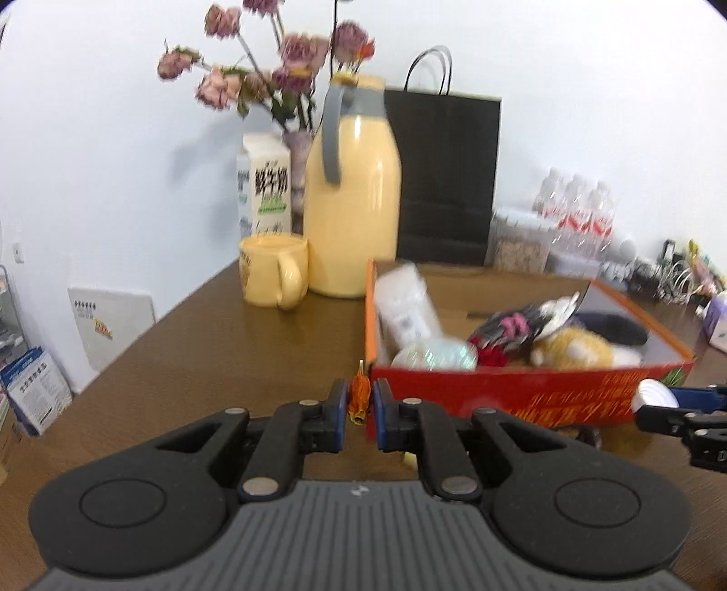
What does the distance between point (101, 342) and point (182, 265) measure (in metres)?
0.513

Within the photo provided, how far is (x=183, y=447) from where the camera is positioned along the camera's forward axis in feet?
0.241

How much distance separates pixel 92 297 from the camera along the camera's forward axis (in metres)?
0.846

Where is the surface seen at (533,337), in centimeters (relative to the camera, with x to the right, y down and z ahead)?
(16.5, 3.2, 29.5)

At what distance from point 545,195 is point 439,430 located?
2.286 ft

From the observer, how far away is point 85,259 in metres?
0.803

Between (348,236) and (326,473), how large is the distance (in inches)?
12.45

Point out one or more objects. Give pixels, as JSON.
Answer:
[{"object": "small orange wrapped sweet", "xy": [359, 396]}]

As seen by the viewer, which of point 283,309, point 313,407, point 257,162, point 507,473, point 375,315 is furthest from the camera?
point 257,162

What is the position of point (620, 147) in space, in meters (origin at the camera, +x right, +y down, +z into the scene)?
(0.602, -0.362, 0.551)

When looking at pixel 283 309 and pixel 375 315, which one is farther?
pixel 283 309

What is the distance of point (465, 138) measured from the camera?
508 millimetres

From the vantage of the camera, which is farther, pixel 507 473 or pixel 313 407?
pixel 313 407

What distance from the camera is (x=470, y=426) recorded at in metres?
0.091

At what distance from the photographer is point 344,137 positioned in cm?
40.4

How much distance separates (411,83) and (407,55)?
6.6cm

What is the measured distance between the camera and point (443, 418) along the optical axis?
90 millimetres

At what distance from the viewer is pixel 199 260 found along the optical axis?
76.9 centimetres
